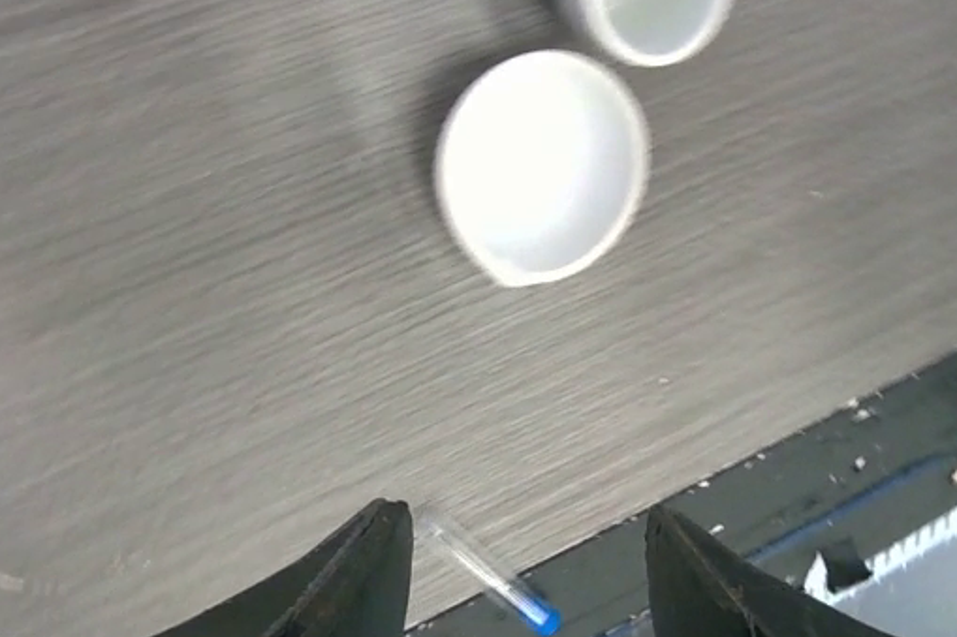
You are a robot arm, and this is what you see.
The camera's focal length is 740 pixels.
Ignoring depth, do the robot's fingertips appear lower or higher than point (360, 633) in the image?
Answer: higher
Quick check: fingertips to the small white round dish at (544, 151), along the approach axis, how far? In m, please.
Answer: about 0.126 m
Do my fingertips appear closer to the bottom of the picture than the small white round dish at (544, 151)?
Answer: yes
